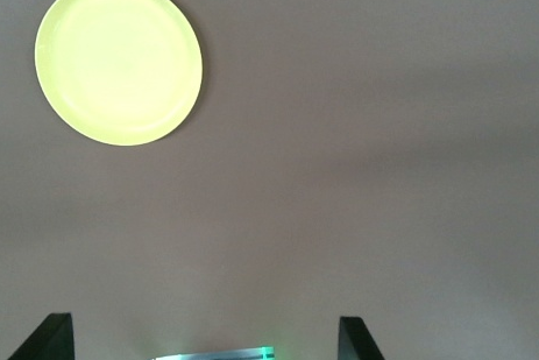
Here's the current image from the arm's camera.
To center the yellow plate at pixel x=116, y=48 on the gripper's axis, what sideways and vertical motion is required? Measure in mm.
124 mm to the left and 148 mm up

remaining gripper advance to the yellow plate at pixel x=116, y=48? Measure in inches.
14.2 in

